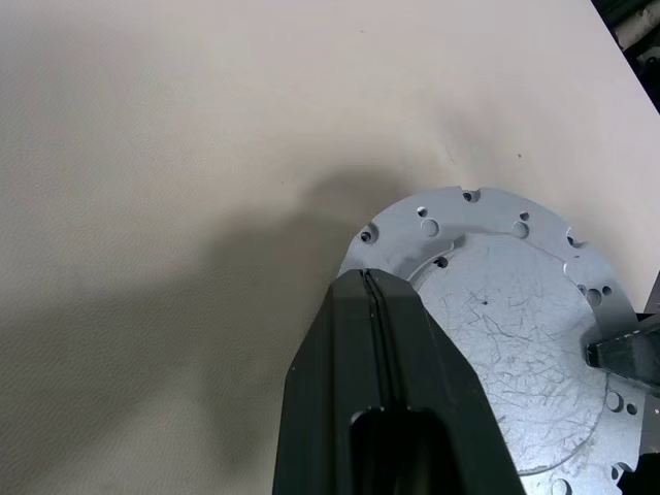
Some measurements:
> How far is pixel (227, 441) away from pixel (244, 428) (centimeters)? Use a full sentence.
The estimated distance from pixel (244, 428) to pixel (227, 441) is 0.5 cm.
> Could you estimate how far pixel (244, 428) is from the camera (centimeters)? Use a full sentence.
The z-distance from the camera to pixel (244, 428) is 10.2 cm.
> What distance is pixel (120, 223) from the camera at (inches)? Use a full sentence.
Pixel (120, 223) is at a depth of 4.0 in.
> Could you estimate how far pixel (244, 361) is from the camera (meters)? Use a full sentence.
The distance between the lens and pixel (244, 361) is 0.107 m.
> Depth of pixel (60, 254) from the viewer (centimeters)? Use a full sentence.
The depth of pixel (60, 254) is 9.2 cm.
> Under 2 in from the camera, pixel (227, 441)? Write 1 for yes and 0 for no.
0
